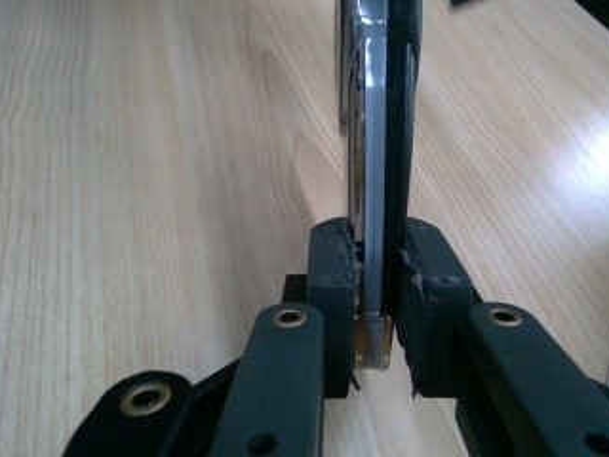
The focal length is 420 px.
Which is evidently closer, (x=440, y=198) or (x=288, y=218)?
(x=288, y=218)

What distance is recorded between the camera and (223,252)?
12.6 cm

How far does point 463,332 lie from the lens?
71 mm

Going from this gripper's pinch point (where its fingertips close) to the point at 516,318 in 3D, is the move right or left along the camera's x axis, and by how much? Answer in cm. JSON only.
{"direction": "right", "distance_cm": 1.8}

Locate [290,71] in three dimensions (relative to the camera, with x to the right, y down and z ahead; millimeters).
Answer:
(-6, -75, 198)

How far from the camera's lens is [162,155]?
143 mm

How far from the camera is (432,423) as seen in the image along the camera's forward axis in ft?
0.366

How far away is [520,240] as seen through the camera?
0.172 metres

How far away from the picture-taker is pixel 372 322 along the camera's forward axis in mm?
91

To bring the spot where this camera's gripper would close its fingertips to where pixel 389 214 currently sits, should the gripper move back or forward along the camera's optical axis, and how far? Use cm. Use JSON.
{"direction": "back", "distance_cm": 2.5}

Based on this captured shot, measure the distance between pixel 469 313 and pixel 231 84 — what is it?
0.144 m

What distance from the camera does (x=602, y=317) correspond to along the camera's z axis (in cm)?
15.8

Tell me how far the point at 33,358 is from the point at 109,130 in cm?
7.7

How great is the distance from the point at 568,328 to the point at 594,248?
0.197 ft

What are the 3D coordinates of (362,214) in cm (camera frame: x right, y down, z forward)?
(1.3, -0.3, 8.8)

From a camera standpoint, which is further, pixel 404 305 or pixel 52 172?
pixel 52 172

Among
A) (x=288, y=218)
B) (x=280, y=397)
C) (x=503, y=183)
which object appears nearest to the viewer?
(x=280, y=397)

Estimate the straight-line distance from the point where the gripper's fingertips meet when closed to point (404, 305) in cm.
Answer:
2.7

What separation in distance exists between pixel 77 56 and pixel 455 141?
168 mm

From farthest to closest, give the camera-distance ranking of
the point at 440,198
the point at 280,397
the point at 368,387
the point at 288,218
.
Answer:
the point at 440,198, the point at 288,218, the point at 368,387, the point at 280,397

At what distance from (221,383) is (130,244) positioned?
68 millimetres

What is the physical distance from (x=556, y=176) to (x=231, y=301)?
7.61 inches

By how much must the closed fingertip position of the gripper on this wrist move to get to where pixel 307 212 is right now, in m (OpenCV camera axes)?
(-0.017, -0.012, 0.034)

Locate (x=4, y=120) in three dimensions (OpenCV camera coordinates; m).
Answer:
(-0.091, -0.033, 0.133)

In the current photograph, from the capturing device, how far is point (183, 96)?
0.164 meters

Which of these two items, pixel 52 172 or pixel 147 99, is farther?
pixel 147 99

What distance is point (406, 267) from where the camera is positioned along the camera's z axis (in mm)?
85
